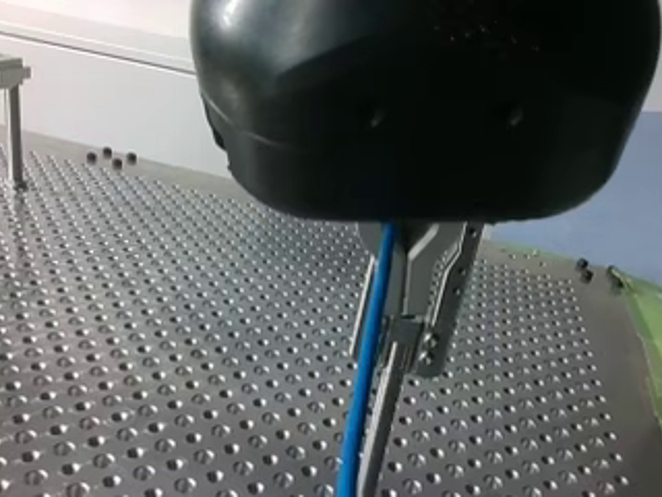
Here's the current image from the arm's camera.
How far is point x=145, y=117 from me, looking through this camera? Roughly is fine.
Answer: 1231 mm
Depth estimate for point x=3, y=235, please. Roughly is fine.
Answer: 497 mm
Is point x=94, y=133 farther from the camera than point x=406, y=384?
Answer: yes
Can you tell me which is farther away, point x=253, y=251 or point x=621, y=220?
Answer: point x=621, y=220
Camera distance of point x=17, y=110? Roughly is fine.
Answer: 575 mm
